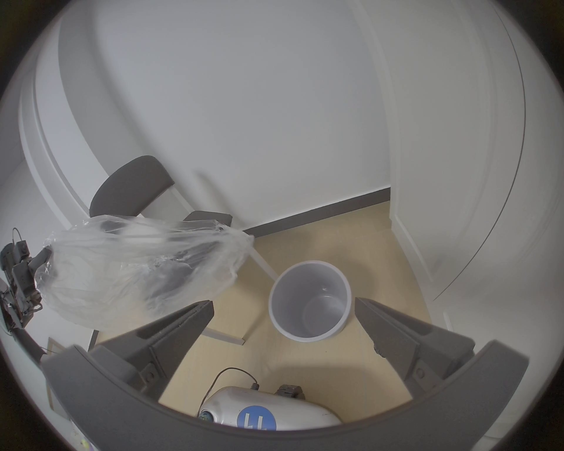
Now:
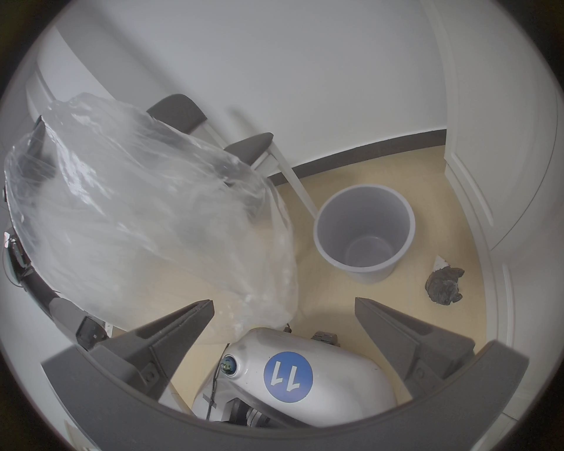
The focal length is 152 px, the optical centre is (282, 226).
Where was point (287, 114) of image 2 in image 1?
[249, 182]
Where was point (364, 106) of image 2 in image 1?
[318, 175]
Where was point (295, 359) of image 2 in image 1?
[261, 411]
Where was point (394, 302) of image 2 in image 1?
[348, 352]
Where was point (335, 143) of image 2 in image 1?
[292, 207]
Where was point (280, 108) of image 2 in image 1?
[243, 176]
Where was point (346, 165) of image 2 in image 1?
[303, 224]
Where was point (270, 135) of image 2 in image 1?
[230, 218]
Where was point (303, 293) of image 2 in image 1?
[268, 350]
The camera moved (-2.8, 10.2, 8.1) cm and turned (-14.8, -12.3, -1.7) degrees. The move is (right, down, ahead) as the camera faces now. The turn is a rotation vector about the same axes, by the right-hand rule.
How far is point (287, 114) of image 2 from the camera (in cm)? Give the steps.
Match in image 1: (249, 182)
Lens distortion: too large to triangulate
Estimated depth ≈ 61.3 cm
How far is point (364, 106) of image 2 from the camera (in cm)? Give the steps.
Match in image 1: (318, 175)
Lens distortion: too large to triangulate
Estimated depth ≈ 49.2 cm
